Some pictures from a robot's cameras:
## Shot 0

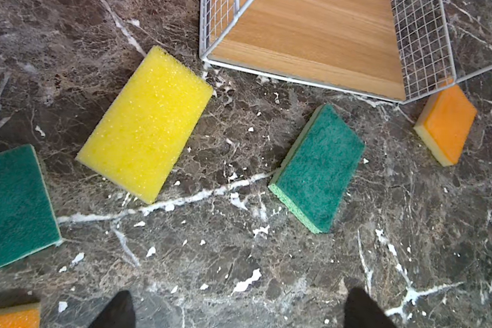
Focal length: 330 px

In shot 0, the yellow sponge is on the left.
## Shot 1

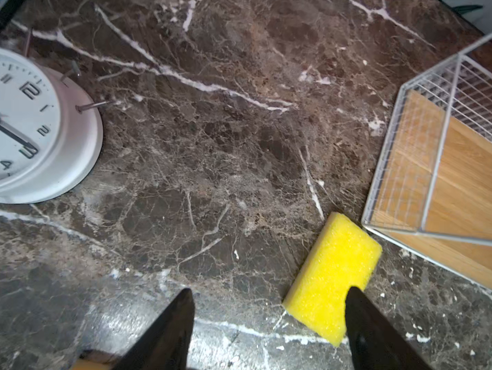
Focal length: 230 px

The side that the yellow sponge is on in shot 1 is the right.
